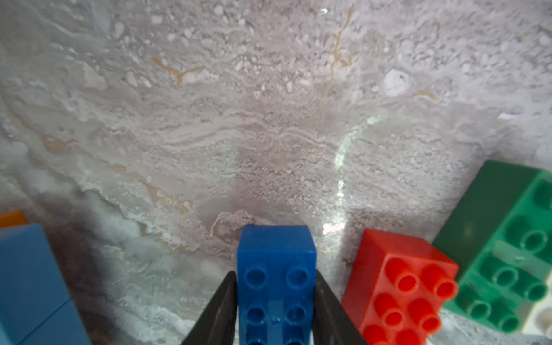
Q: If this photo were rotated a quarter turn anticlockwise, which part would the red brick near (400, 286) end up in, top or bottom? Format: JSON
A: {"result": "top"}
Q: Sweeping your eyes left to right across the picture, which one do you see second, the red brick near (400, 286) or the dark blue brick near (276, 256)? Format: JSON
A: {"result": "the red brick"}
